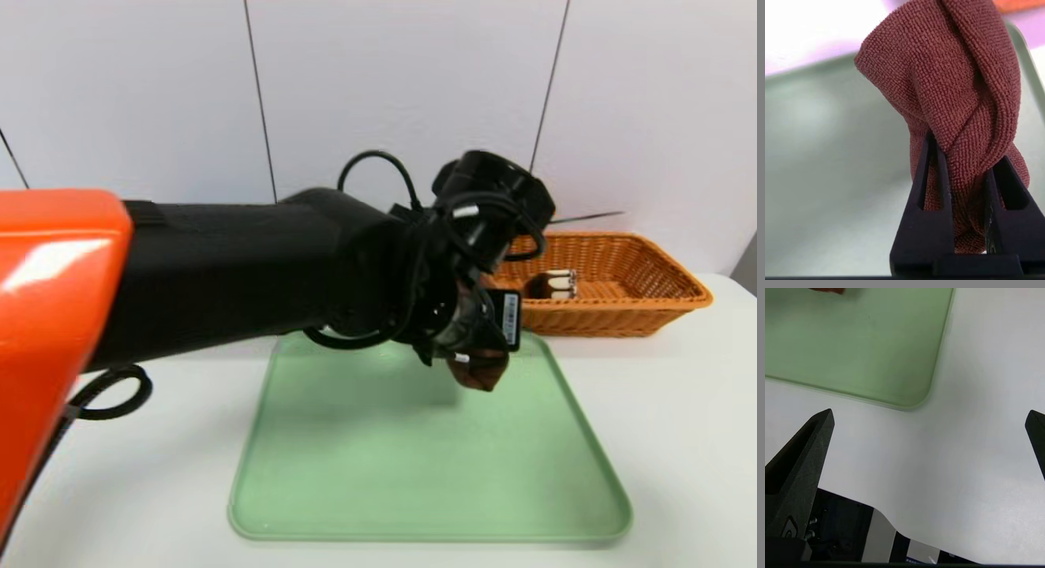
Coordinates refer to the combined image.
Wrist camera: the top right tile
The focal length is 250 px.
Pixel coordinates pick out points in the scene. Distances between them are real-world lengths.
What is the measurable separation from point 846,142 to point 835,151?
0.013m

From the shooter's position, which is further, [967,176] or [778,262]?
[778,262]

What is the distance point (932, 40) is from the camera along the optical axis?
0.334ft

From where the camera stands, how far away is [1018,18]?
0.263 meters

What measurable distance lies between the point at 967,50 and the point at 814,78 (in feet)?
0.566

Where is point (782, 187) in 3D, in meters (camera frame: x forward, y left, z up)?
(0.224, 0.101, -0.040)

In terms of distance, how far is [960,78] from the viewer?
10.3 centimetres

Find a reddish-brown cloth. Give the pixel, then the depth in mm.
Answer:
[952,85], 103 mm

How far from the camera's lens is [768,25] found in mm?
243

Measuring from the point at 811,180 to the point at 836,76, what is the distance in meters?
0.095

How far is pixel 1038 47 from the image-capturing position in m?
0.260

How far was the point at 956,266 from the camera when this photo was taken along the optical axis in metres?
0.061

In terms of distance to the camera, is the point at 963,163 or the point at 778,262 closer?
the point at 963,163

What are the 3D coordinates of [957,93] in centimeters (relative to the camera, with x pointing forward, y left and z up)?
(10.3, -2.2, 1.9)

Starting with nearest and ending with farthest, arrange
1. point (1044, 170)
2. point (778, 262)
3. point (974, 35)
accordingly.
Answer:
point (974, 35) < point (778, 262) < point (1044, 170)

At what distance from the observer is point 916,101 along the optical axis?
0.383 ft

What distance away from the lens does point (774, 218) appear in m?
0.221

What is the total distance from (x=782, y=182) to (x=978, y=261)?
0.666ft
